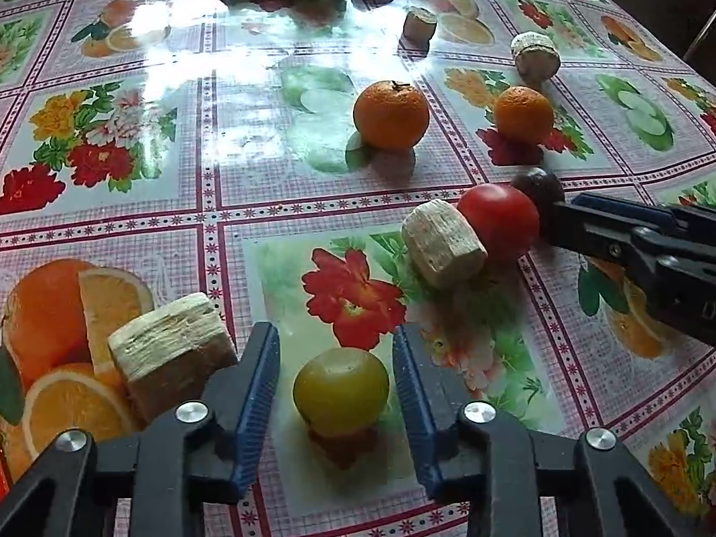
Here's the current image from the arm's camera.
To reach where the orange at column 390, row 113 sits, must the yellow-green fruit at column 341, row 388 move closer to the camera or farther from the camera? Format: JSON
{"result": "farther"}
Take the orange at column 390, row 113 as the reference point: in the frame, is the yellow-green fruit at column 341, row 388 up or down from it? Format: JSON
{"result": "down"}
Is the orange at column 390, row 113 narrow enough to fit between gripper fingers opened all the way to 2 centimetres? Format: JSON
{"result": false}
